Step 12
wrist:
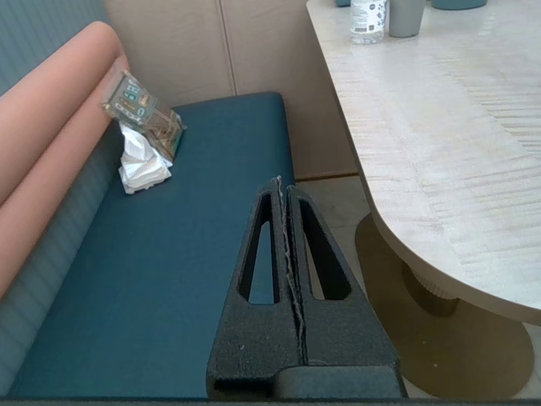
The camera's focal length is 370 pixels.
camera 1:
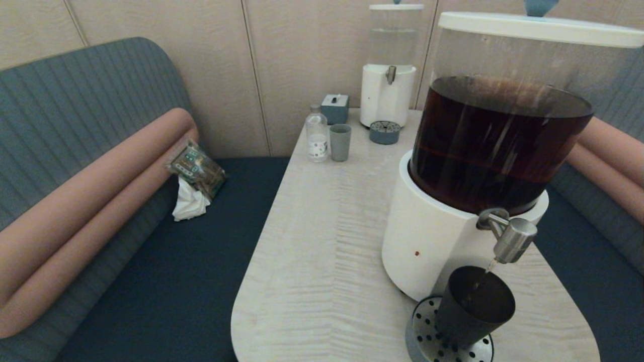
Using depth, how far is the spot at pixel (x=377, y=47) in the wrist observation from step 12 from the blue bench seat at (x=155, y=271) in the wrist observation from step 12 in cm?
64.8 centimeters

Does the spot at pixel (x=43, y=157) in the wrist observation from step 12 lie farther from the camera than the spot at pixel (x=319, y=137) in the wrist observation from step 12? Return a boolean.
False

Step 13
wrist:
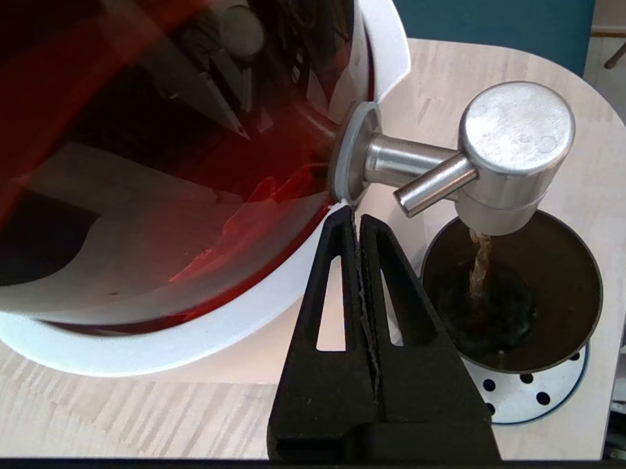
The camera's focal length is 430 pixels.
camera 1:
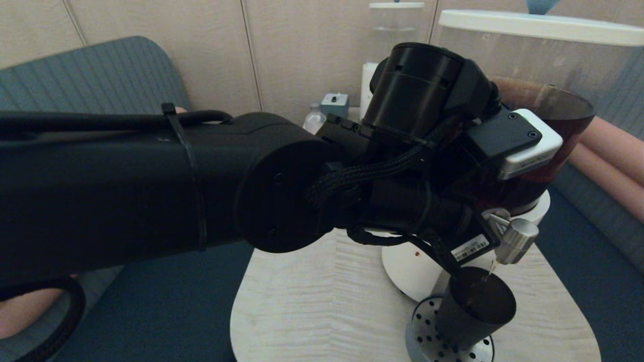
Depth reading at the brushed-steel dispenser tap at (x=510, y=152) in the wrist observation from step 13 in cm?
10.0 centimeters

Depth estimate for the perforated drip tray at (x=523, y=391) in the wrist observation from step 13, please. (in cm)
27.6 centimeters

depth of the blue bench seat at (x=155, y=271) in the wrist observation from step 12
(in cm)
74.5 centimeters

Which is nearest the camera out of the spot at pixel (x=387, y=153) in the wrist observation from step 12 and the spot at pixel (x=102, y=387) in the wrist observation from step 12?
The spot at pixel (x=387, y=153) in the wrist observation from step 12

